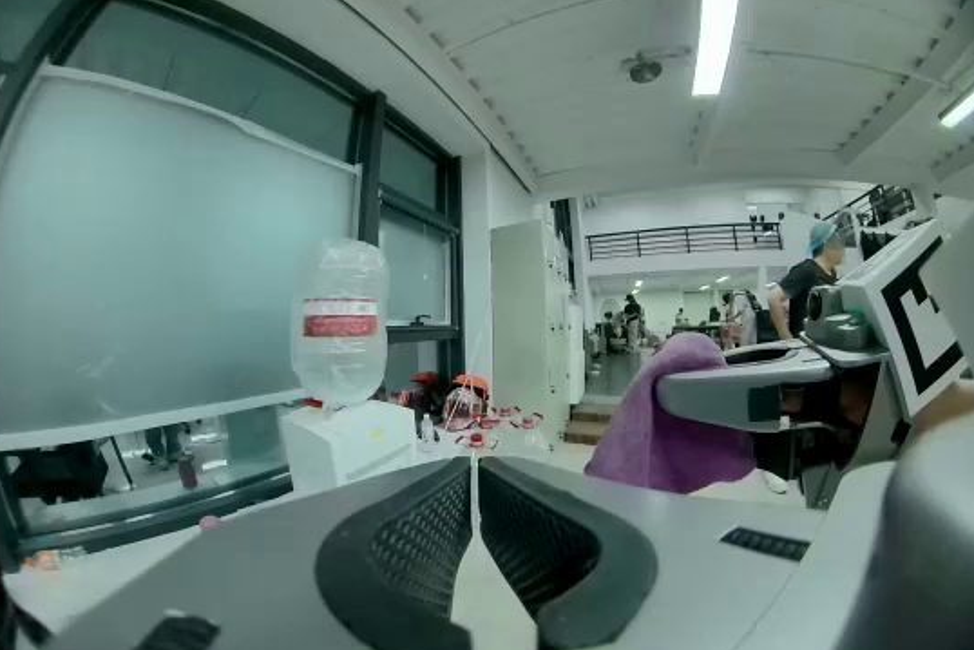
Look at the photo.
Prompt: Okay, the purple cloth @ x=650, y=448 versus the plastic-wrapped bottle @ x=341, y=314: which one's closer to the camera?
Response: purple cloth

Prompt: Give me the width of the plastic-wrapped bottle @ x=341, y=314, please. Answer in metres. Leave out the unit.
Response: 0.244

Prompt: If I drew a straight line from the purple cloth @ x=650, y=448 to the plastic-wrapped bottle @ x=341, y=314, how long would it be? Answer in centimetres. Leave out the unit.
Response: 67.1

